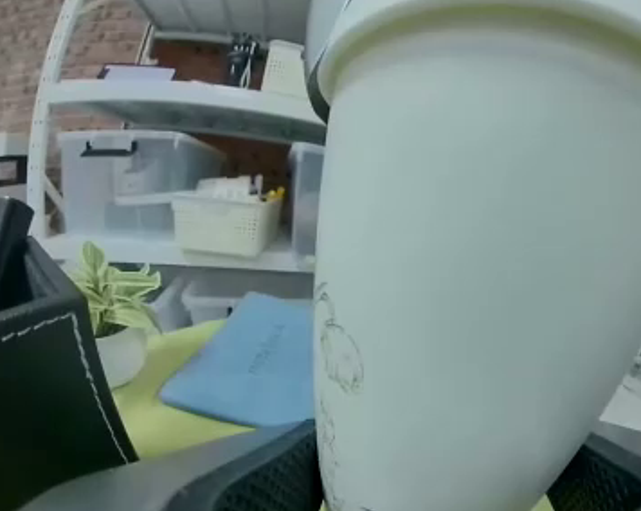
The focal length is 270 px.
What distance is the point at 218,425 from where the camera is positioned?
6.50 inches

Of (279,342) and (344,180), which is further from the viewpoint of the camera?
(279,342)

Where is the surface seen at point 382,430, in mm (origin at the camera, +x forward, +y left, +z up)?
(58, -12, -43)

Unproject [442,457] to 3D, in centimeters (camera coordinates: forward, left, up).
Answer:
(5.0, -2.5, -4.9)

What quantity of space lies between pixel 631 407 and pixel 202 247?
74.69 inches

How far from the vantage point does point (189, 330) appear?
11.10 inches

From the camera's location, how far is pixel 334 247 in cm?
6.9

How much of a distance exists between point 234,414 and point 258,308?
0.430 ft

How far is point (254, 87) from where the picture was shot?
77.7 centimetres

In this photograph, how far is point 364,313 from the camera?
60 mm

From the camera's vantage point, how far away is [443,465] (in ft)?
0.163

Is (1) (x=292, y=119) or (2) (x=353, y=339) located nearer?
(2) (x=353, y=339)

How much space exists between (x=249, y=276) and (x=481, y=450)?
87.7cm

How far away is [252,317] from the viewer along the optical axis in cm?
27.7

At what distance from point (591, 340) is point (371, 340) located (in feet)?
0.163

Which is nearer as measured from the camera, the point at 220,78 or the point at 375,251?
the point at 375,251

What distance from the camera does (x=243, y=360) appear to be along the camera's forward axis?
218mm

